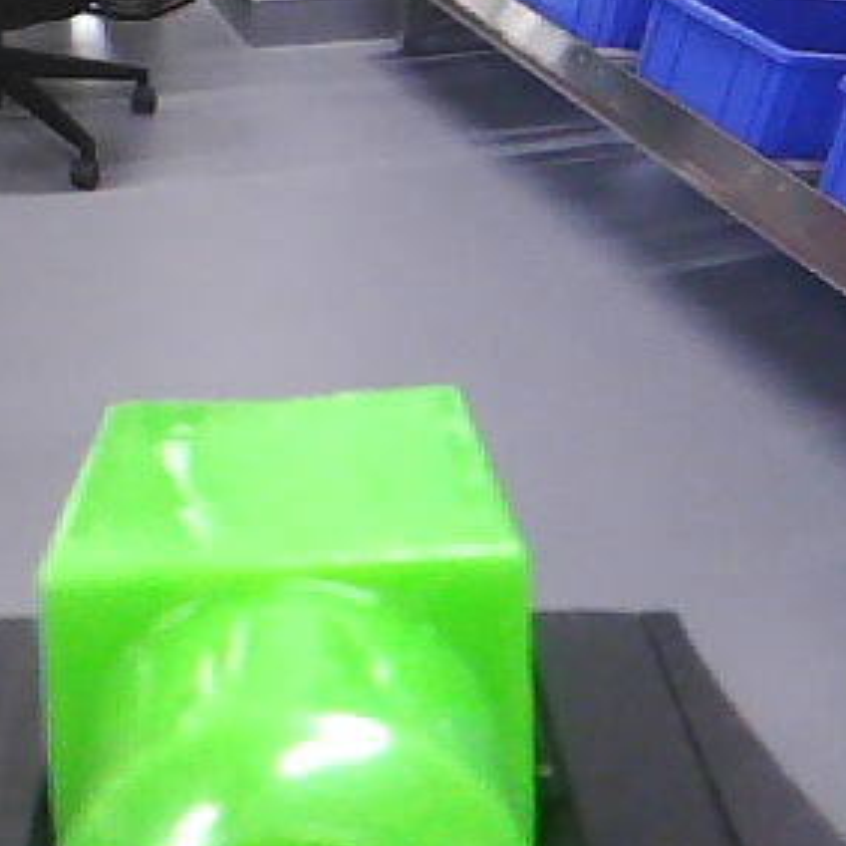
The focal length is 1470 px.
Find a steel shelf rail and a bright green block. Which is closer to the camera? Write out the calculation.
Steel shelf rail: at (787, 222), depth ≈ 200.3 cm
Bright green block: at (282, 599), depth ≈ 9.3 cm
Depths: 9.3 < 200.3
Closer to the camera: bright green block
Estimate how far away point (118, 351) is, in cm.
220.2
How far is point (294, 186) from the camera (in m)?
2.710
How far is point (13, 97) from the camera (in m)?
2.731
